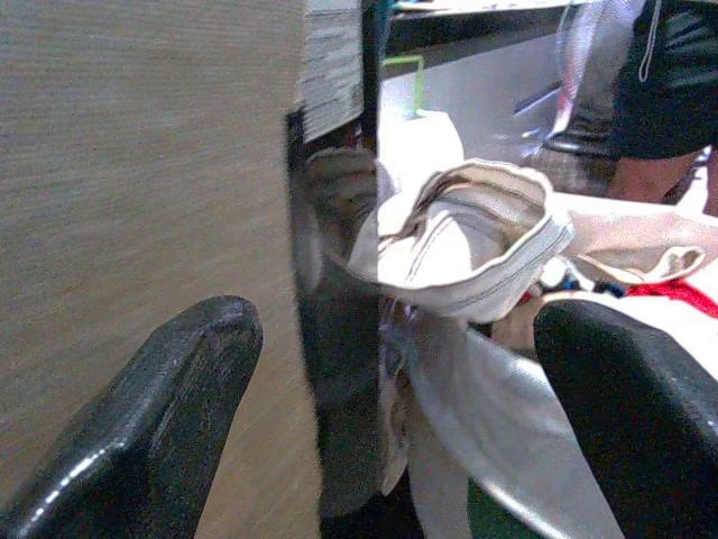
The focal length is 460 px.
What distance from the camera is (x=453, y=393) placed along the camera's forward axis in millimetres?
368

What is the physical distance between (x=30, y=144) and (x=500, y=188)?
30.3 cm

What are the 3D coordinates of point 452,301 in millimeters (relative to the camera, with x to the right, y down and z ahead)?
(60, 23, 323)

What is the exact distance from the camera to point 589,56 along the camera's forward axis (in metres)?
1.217

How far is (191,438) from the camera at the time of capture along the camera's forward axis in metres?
0.069

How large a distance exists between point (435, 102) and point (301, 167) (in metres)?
0.669

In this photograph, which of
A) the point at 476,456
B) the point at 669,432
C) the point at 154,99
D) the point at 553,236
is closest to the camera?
the point at 669,432

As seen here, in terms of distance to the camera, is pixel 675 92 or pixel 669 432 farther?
pixel 675 92

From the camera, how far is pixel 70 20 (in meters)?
0.096

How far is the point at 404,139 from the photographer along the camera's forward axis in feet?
2.024

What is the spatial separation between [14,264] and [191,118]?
0.188 ft

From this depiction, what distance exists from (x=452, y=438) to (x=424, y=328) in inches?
3.67

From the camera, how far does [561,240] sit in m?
0.316

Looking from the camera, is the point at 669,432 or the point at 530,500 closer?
the point at 669,432

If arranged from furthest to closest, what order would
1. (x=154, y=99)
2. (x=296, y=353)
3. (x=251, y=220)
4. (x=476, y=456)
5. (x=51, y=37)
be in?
(x=476, y=456)
(x=296, y=353)
(x=251, y=220)
(x=154, y=99)
(x=51, y=37)

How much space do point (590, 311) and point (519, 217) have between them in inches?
10.07

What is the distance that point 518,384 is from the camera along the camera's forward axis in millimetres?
316

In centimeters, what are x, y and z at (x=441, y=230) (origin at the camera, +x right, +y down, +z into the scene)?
(6.1, -3.1, 38.0)

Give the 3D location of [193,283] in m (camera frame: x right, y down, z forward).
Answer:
(-0.054, 0.005, 0.143)

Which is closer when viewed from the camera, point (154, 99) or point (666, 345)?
point (666, 345)

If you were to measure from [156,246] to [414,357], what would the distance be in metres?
0.328

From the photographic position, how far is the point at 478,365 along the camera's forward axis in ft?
1.103

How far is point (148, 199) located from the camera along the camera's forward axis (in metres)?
0.122
